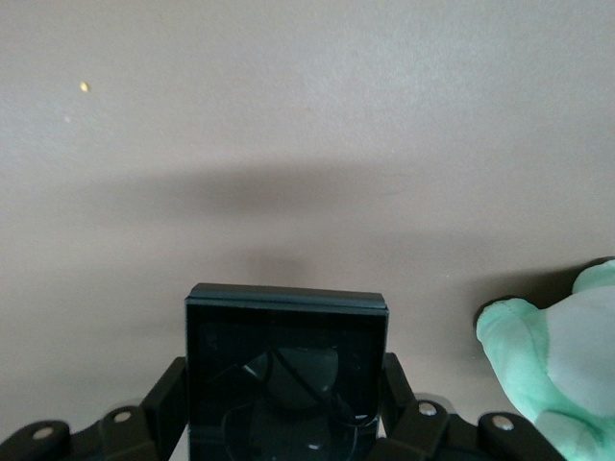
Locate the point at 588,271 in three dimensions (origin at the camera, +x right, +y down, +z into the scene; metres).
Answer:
(0.167, 0.024, 0.220)

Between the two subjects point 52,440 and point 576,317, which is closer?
point 52,440

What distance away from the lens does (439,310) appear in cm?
23.8

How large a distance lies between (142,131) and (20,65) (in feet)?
0.256

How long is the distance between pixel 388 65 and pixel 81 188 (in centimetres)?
20.0

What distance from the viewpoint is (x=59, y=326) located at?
0.258 metres

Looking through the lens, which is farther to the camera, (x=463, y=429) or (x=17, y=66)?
(x=17, y=66)

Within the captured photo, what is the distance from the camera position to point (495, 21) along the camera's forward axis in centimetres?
19.5

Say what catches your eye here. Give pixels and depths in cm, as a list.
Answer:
- black phone [285,360]: 13.5 cm

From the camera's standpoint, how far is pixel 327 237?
0.230 m

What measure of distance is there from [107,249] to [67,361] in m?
0.096

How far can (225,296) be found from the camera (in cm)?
13.4

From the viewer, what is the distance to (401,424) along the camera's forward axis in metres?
0.103

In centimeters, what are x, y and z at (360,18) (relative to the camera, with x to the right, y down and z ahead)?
(2.7, -11.5, 19.8)

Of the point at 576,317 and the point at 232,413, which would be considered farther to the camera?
the point at 576,317

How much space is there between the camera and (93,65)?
21.2 cm

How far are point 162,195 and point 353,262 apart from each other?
125 millimetres

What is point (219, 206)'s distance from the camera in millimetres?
230
